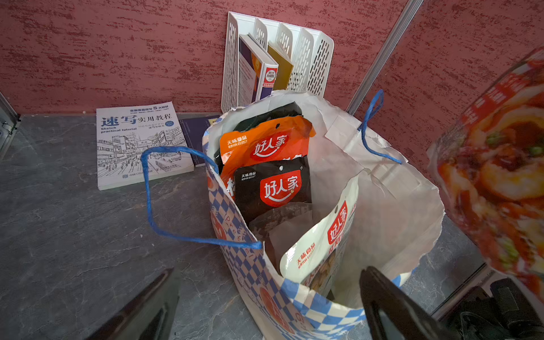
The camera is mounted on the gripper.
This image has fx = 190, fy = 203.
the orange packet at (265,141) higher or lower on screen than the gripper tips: higher
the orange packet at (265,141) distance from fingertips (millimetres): 213
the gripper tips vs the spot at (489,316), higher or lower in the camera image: higher
